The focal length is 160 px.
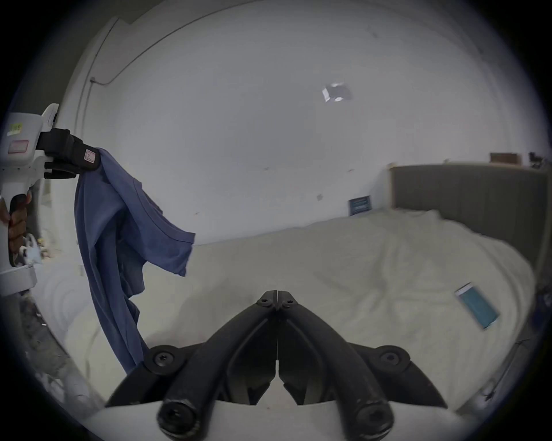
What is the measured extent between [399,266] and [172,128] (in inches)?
68.49

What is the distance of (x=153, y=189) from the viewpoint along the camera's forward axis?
1.213 meters

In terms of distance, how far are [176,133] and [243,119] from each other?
60.4cm

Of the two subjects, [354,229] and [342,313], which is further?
[354,229]

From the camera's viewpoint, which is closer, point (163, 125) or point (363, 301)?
point (363, 301)

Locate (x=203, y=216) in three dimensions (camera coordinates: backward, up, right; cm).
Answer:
(-123.8, 3.9, -58.1)

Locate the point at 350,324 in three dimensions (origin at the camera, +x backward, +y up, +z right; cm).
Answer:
(-30.6, -24.3, 17.3)

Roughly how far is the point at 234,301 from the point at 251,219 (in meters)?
0.788

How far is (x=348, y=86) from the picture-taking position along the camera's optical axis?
931 millimetres

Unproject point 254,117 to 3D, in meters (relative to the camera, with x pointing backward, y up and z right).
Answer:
(-1.052, 0.770, -0.163)

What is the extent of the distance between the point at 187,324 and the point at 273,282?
328mm

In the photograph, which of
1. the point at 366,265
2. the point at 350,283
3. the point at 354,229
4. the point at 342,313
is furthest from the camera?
the point at 354,229

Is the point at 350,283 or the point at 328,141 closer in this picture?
the point at 350,283

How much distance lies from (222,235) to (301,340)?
4.203 feet

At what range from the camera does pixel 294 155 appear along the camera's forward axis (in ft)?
3.618

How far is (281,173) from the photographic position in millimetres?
1137

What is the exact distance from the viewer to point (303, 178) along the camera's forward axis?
1135mm

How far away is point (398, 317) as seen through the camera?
26.5 cm

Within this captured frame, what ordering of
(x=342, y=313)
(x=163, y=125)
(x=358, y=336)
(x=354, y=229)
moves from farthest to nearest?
(x=163, y=125)
(x=354, y=229)
(x=342, y=313)
(x=358, y=336)

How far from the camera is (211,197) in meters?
1.202

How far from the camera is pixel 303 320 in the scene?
2.92 inches

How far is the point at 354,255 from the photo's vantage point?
1.899ft

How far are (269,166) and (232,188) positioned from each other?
0.324 metres
